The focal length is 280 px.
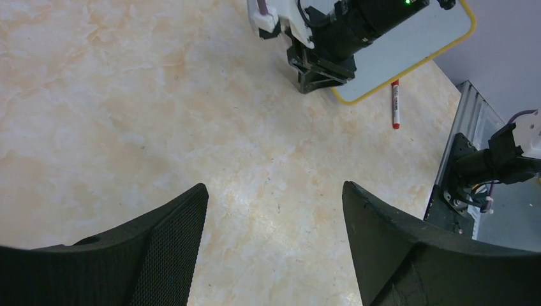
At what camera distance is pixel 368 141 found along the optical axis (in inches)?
18.79

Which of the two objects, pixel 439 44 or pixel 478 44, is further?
pixel 478 44

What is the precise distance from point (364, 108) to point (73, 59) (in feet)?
1.425

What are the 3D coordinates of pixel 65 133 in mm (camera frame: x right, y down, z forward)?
(-208, -19, 270)

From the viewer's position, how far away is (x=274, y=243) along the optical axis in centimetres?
33.8

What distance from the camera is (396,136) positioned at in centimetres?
51.8

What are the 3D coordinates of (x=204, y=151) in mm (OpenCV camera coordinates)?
(-85, -2, 333)

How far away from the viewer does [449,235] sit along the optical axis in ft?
0.254

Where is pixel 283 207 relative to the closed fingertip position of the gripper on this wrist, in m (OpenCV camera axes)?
(0.011, 0.052, 0.210)

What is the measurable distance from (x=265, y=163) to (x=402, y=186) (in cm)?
26.9

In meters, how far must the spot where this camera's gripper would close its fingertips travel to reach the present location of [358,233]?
0.050

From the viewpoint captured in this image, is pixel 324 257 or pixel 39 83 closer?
pixel 39 83

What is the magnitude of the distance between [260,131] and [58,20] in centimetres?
26.0

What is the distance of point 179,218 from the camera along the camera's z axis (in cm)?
10.3

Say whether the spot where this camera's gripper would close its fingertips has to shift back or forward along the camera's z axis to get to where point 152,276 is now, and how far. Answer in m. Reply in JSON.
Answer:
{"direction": "back", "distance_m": 0.068}

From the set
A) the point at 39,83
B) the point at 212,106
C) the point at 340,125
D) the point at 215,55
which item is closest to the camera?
the point at 39,83

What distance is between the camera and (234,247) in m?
0.314

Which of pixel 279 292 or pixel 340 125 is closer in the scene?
pixel 279 292

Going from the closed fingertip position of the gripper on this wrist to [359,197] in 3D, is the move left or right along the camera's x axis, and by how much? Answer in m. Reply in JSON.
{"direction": "right", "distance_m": 0.036}

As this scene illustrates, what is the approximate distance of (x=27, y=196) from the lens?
0.242 m

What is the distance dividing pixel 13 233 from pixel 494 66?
942 mm

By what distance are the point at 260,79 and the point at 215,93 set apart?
77 millimetres

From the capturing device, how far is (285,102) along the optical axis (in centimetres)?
41.7

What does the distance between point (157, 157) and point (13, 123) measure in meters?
0.129

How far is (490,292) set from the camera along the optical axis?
0.165 ft

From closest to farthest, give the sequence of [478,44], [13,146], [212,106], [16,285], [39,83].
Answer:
[16,285]
[13,146]
[39,83]
[212,106]
[478,44]

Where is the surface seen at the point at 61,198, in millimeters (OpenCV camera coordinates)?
(-198, 42, 253)
